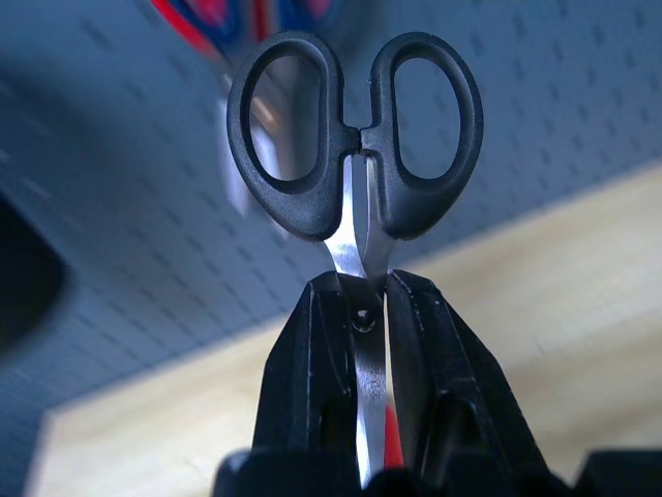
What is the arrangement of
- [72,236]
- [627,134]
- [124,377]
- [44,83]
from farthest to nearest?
[124,377], [627,134], [72,236], [44,83]

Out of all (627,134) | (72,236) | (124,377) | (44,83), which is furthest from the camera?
(124,377)

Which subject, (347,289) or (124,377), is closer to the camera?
(347,289)

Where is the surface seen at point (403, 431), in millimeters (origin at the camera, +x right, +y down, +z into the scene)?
(15, 36, 82)

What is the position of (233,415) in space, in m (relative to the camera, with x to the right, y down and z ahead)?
(-0.074, 0.126, 0.312)

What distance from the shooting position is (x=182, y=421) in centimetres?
32.4

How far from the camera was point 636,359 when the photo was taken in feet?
0.805

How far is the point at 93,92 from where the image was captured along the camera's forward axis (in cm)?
19.0

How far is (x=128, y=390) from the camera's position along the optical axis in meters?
0.362

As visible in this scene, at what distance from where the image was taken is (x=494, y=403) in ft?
0.217

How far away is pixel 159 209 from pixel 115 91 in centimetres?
7.2

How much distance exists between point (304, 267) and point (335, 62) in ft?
0.715

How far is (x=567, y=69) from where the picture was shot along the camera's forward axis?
9.44 inches

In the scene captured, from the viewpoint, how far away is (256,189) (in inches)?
3.62

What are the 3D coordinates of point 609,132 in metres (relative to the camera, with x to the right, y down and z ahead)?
(0.194, -0.082, 0.280)

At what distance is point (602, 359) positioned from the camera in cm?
25.1

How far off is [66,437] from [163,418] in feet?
0.334

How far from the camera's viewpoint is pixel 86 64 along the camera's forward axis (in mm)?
181

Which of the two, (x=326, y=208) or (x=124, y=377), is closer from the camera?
(x=326, y=208)

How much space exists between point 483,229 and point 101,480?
0.356m

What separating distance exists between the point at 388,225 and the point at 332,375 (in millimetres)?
37

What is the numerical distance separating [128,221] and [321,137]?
0.189m
